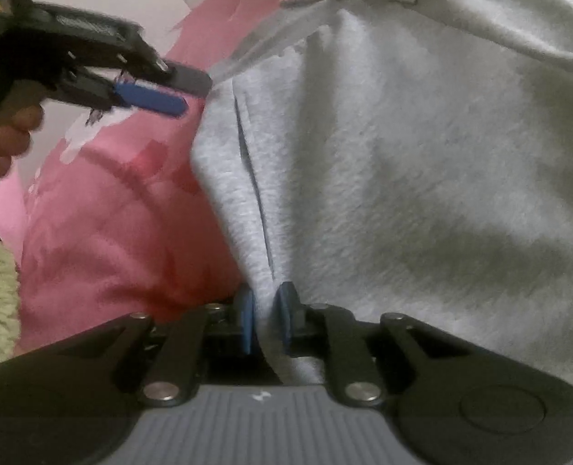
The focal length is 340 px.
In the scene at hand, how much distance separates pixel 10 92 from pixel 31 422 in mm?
214

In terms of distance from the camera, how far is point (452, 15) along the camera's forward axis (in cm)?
16.8

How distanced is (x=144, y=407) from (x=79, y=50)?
0.678 feet

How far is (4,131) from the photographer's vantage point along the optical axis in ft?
0.518

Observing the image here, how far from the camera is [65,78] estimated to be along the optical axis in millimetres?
170

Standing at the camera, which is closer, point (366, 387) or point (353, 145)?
point (366, 387)

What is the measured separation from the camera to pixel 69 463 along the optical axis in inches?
1.37

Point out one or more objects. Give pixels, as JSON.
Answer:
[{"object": "sweatpants", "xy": [416, 159]}]

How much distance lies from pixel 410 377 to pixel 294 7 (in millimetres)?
312

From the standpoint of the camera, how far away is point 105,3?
0.852m

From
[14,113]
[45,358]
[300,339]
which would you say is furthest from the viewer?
[14,113]

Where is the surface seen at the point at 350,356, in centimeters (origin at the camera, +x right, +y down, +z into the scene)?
(1.5, 2.8, 7.2)

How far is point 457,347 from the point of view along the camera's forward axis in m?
0.073

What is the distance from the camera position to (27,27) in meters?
0.124

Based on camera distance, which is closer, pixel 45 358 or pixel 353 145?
pixel 45 358

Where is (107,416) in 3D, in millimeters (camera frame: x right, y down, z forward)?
(-31, 33, 47)

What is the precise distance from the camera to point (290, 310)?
103mm

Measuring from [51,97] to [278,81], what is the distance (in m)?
0.157
